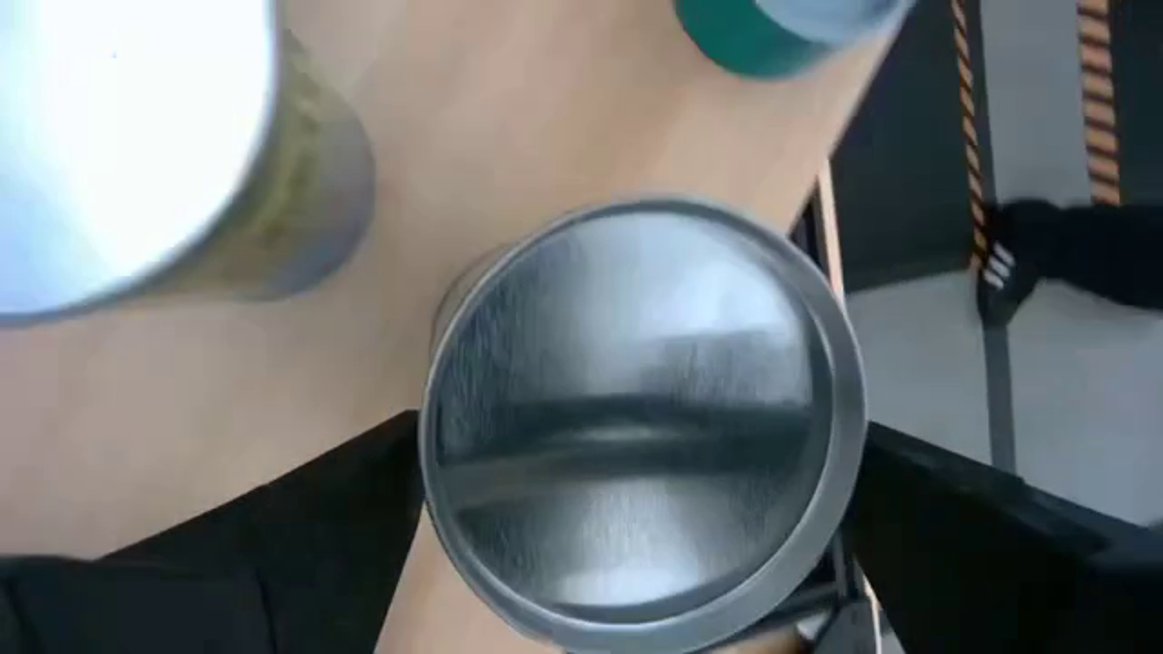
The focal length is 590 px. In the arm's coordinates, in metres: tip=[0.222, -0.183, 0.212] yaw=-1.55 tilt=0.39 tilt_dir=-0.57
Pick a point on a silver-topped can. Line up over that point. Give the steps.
Silver-topped can: at (647, 422)
Where the gripper would land: (636, 432)
Error right in the picture ≈ -0.005 m
Error up in the picture ≈ 0.005 m
Picture right, in the arm's axes = (cos(yaw), sin(yaw)) = (cos(-1.55), sin(-1.55)) = (0.021, -1.000)
Picture up, in the arm's axes = (-sin(yaw), cos(yaw)) = (1.000, 0.021)
Move = error right × picture right + error up × picture up = -0.005 × (0.021, -1.000) + 0.005 × (1.000, 0.021) = (0.005, 0.005) m
New position = tip + move = (0.222, -0.183) + (0.005, 0.005) = (0.227, -0.178) m
Length of the move = √(0.005² + 0.005²) = 0.007 m
Lined up before the move (within 0.02 m)? 0.007 < 0.02, so yes
